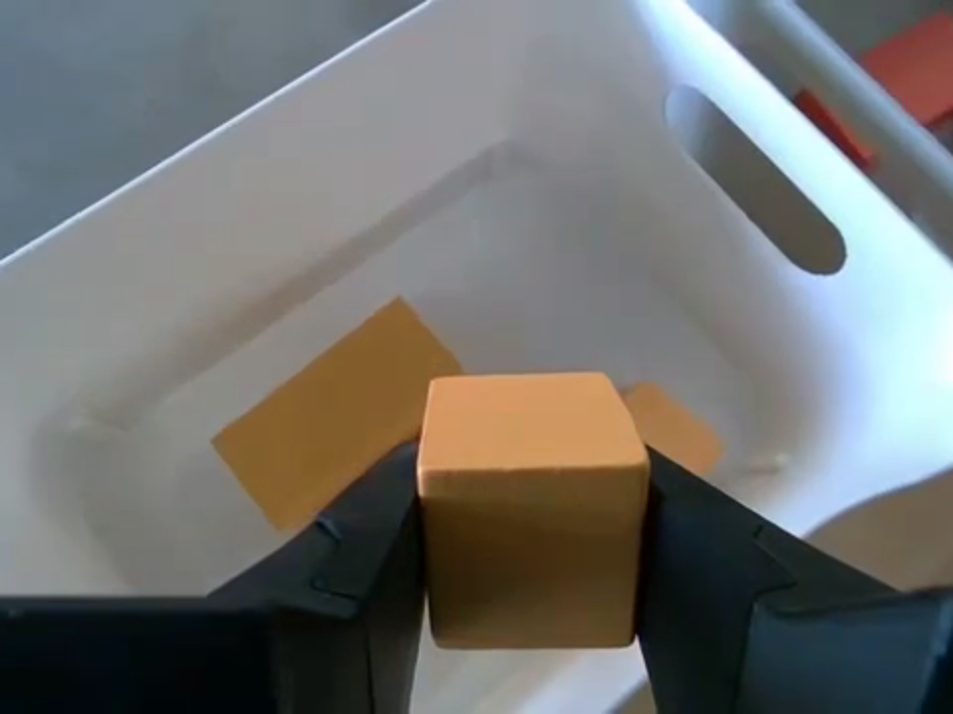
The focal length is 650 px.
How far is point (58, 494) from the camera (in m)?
0.174
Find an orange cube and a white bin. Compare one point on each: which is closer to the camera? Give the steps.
Orange cube: at (533, 494), depth ≈ 8.1 cm
White bin: at (858, 429), depth ≈ 15.3 cm
Depths: 8.1 < 15.3
Answer: orange cube
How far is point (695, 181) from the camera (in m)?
0.166
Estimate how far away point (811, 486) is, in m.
0.152
